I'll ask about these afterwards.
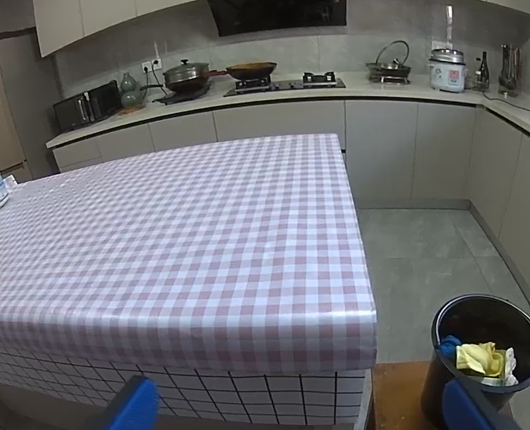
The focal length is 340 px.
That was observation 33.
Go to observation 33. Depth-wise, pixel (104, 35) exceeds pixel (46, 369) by 5.8 feet.
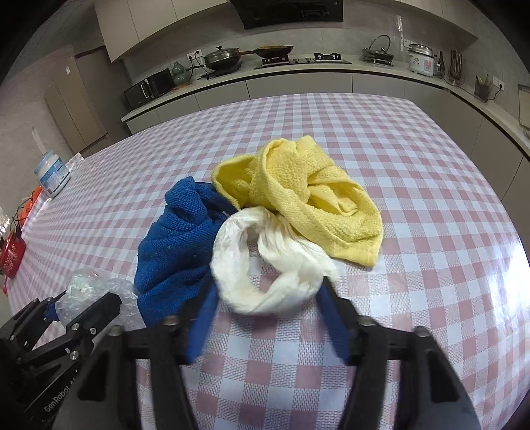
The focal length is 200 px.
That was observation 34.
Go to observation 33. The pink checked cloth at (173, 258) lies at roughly 1.6 feet from the camera.
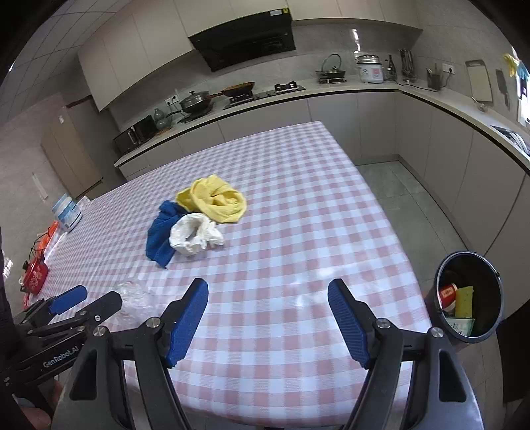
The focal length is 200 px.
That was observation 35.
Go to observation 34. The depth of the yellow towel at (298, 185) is 0.4 feet.
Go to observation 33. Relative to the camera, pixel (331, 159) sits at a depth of 2.4 feet.
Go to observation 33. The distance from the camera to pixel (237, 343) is 1.2 feet.
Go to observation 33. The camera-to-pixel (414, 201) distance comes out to 7.0 feet.
